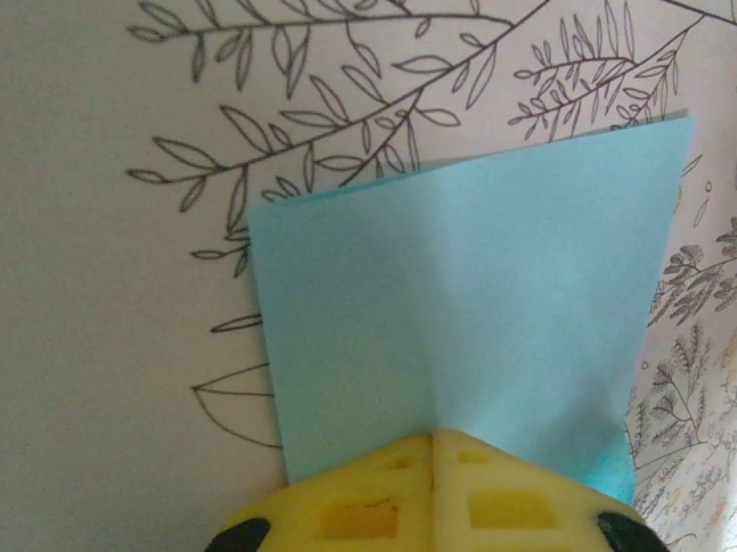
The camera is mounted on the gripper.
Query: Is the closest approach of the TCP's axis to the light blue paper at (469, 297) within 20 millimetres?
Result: no
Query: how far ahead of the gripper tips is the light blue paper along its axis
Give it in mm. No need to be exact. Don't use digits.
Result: five millimetres
